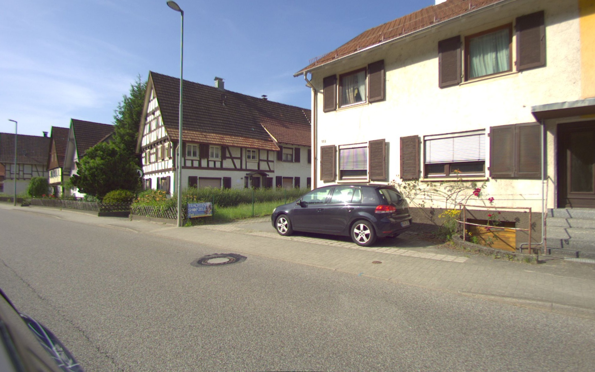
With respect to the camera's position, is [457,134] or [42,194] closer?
[457,134]

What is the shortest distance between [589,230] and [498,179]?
79.1 inches

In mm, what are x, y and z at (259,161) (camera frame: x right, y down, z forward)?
(-2734, -1913, 25485)

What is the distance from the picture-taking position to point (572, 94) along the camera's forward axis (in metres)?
6.88

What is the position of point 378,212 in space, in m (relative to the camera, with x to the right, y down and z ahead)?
(1.94, 0.60, 7.03)

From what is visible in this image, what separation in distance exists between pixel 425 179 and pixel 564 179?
3.06 meters

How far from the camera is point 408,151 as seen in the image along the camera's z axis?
9302mm

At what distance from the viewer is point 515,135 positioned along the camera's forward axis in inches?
295

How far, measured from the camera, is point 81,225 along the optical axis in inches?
557

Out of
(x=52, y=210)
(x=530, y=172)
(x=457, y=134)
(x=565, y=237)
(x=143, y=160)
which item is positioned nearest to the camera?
(x=565, y=237)

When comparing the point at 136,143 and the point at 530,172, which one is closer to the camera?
the point at 530,172

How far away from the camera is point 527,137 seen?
24.0 feet

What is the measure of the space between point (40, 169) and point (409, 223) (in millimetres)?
62013

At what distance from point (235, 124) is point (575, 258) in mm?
23403

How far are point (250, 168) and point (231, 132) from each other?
3141 millimetres

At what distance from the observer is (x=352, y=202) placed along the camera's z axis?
25.0 feet

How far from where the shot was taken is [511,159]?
7.48 m

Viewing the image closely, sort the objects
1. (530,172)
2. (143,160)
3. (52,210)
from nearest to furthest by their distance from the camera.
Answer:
(530,172) < (52,210) < (143,160)

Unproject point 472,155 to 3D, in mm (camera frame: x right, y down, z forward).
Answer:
(4806, -776, 8276)

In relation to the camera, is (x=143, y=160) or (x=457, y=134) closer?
(x=457, y=134)

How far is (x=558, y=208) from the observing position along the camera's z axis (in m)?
6.99

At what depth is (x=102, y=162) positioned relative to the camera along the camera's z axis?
799 inches

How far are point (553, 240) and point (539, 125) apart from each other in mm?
2658
